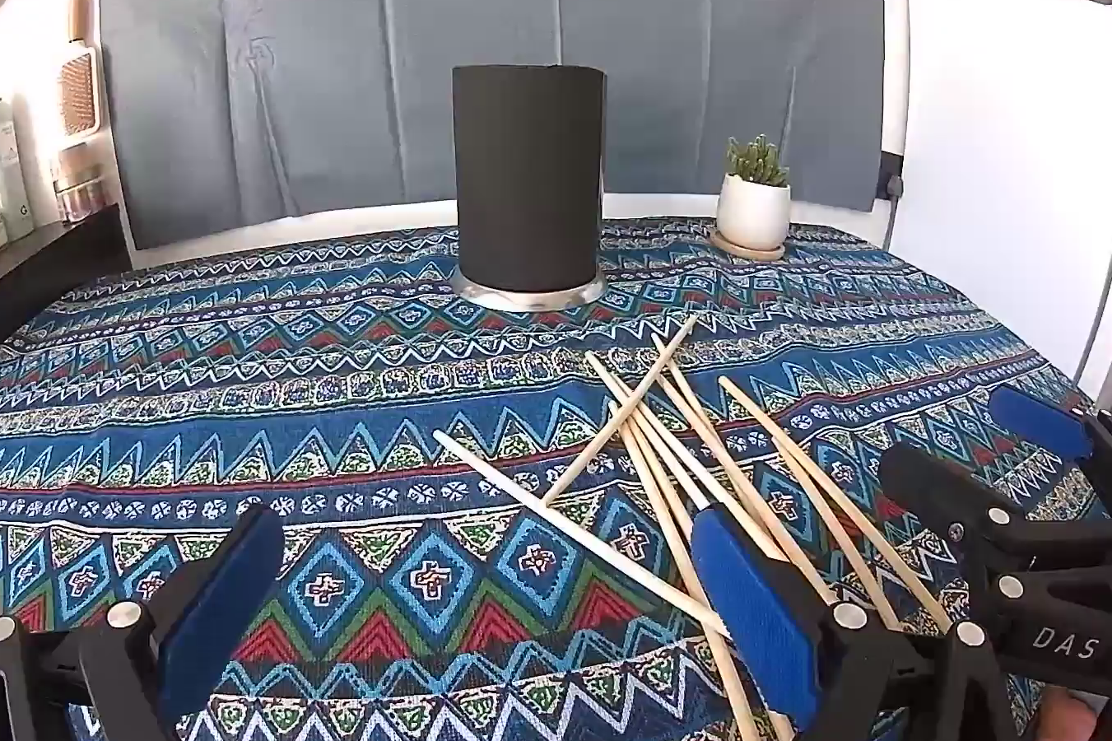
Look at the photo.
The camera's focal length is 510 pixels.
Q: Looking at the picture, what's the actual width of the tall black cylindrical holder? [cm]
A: My estimate is 9.8 centimetres.
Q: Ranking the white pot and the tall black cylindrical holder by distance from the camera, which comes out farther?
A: The white pot is the more distant one.
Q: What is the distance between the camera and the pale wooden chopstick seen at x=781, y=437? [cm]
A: I'd say 21.6 centimetres.
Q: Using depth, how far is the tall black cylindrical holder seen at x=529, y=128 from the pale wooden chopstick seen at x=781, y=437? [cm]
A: Close to 22.7 centimetres.
